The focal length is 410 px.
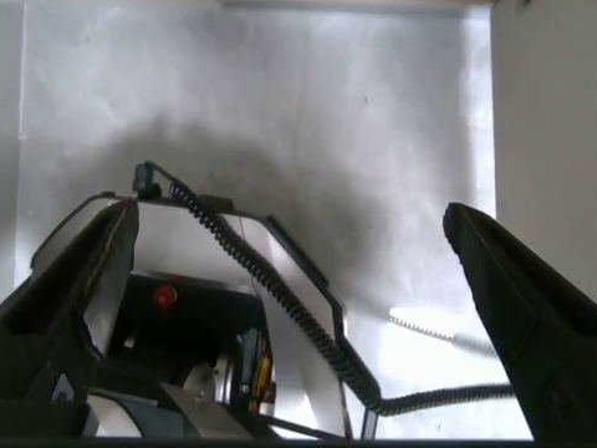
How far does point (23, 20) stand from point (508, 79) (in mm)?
844

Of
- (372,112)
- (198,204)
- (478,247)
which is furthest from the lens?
(372,112)

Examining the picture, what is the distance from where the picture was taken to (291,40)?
2.337 feet

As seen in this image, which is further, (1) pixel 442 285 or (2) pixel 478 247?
(1) pixel 442 285

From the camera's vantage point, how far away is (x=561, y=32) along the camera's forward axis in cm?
38.5

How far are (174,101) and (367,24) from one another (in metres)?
0.36

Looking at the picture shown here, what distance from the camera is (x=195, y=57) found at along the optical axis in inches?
28.65

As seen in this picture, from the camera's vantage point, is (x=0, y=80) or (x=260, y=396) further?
(x=0, y=80)

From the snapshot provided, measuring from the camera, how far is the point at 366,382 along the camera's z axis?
521 mm

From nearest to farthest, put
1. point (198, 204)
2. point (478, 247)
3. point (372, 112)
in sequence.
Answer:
1. point (478, 247)
2. point (198, 204)
3. point (372, 112)

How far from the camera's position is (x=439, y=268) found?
0.71m

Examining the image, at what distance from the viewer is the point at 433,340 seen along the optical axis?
0.73 metres

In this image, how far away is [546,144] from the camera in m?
0.42

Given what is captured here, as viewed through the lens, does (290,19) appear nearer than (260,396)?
No

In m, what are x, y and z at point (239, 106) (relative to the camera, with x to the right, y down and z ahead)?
(-0.107, -0.212, 0.728)

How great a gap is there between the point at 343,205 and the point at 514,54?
0.34 m

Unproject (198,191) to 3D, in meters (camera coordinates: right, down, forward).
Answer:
(-0.186, -0.062, 0.746)

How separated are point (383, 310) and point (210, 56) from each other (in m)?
0.55

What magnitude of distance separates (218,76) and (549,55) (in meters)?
0.51

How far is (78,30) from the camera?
74.0 centimetres

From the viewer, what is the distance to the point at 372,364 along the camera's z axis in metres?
0.74

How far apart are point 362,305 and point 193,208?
0.38 meters

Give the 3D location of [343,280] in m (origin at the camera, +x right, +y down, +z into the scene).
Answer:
(0.079, 0.100, 0.733)
